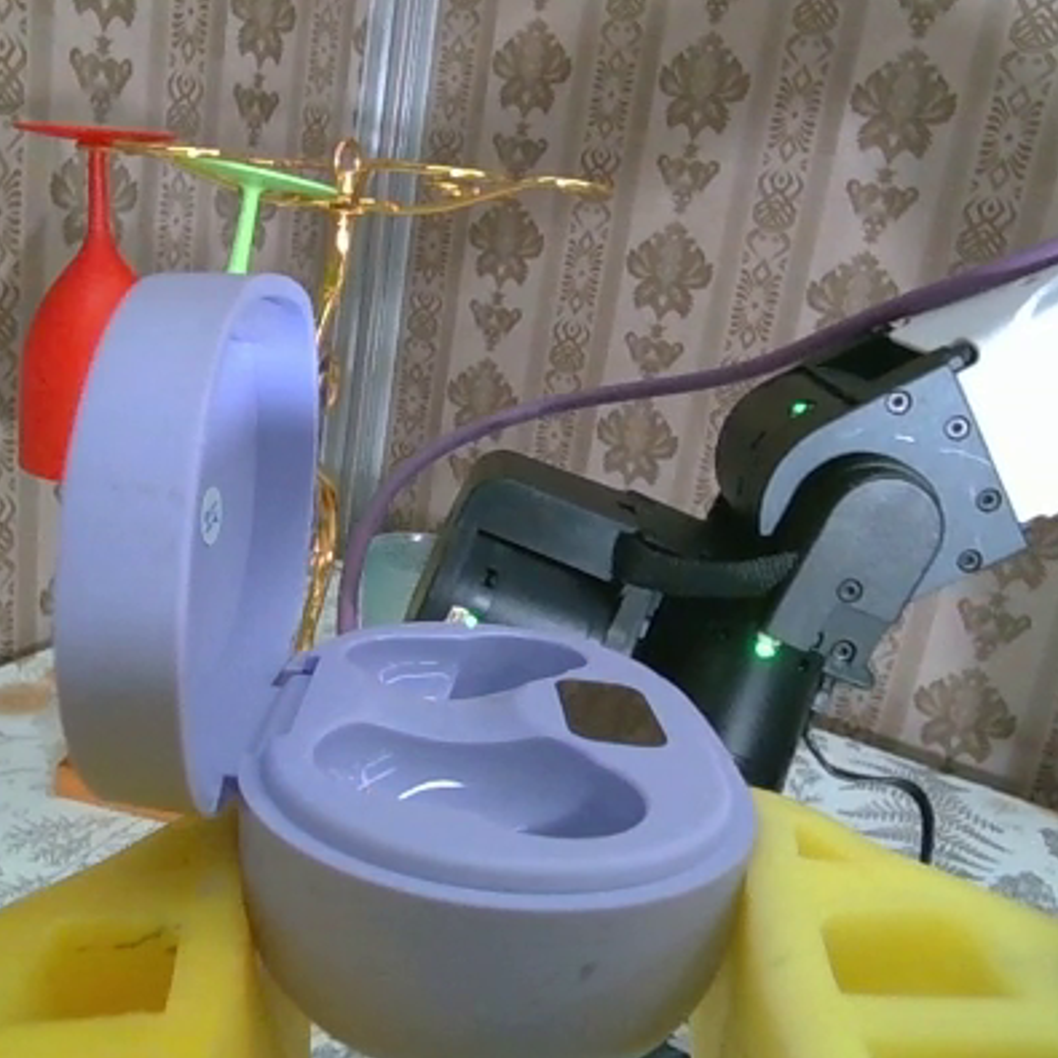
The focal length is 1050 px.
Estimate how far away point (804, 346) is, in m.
0.332
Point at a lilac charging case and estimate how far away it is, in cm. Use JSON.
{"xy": [512, 906], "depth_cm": 6.2}
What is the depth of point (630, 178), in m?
0.799
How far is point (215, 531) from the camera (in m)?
0.085
